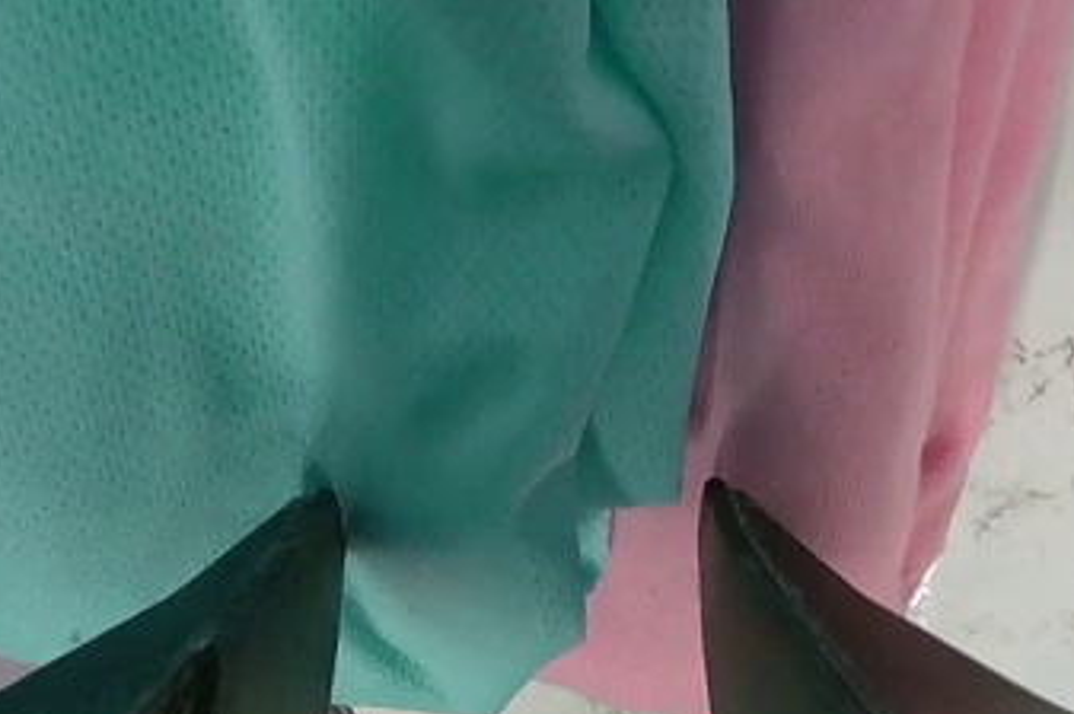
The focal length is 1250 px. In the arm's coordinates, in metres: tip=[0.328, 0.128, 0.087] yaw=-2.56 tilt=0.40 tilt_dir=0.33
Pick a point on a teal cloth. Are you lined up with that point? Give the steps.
Teal cloth: at (109, 68)
Spot straight below the gripper: (514, 515)
Offset right in the picture ≈ -0.033 m
Offset up in the picture ≈ 0.059 m
Picture right, in the arm's axes = (cos(yaw), sin(yaw)) = (cos(-2.56), sin(-2.56)) = (-0.836, -0.549)
Picture up, in the arm's axes = (-sin(yaw), cos(yaw)) = (0.549, -0.836)
Move = offset right · picture right + offset up · picture up = -0.033 · (-0.836, -0.549) + 0.059 · (0.549, -0.836) = (0.060, -0.031) m
Goal = tip + move = (0.328, 0.128) + (0.060, -0.031) = (0.388, 0.097) m
Length of the move = √(0.060² + (-0.031)²) = 0.068 m
Lined up (within 0.02 m)? 0.068 ≥ 0.02, so no
